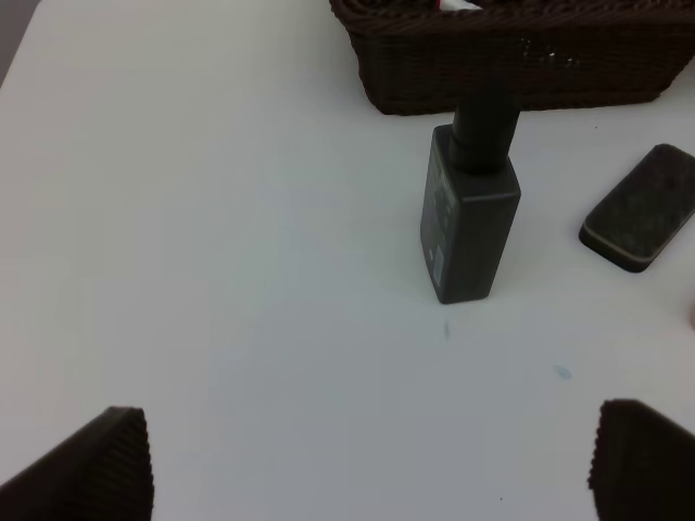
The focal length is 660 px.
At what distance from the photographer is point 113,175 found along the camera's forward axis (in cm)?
47.4

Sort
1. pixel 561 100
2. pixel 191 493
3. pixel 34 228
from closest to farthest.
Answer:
pixel 191 493 < pixel 34 228 < pixel 561 100

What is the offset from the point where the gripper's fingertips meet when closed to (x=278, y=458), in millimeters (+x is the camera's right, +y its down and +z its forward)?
(-44, 74, 232)

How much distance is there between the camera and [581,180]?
1.579 feet

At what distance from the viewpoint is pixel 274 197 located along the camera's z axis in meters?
0.466

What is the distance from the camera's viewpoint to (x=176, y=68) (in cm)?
54.4

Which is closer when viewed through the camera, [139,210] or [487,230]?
[487,230]

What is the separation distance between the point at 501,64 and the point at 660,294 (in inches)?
7.53

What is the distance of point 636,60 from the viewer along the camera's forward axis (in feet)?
1.570

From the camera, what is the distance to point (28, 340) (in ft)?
1.295

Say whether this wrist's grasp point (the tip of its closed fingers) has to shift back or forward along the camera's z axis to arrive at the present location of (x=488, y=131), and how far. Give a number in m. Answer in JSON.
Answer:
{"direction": "forward", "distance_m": 0.198}

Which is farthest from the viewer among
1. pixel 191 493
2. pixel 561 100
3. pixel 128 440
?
pixel 561 100

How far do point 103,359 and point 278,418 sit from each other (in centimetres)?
11.0

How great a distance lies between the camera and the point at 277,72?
21.45 inches

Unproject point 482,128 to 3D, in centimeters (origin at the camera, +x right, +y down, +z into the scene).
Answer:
(6.3, -6.7, 32.2)

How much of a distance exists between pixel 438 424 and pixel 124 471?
10.84 inches

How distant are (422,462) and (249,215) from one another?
20.4cm

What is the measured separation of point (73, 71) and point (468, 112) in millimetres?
367

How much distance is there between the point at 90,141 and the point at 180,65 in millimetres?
104

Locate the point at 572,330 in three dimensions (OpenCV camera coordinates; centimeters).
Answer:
(13.4, 4.0, 40.7)

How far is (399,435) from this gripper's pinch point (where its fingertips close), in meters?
0.250

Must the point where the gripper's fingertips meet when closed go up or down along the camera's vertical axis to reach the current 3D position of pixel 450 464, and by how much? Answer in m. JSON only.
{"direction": "down", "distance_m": 0.077}

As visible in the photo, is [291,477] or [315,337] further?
[315,337]

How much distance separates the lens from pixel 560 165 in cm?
49.0

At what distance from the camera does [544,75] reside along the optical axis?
48.6 centimetres

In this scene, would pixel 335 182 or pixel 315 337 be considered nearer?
pixel 315 337

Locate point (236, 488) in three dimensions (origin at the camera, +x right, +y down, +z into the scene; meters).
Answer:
(-0.062, 0.117, 0.346)
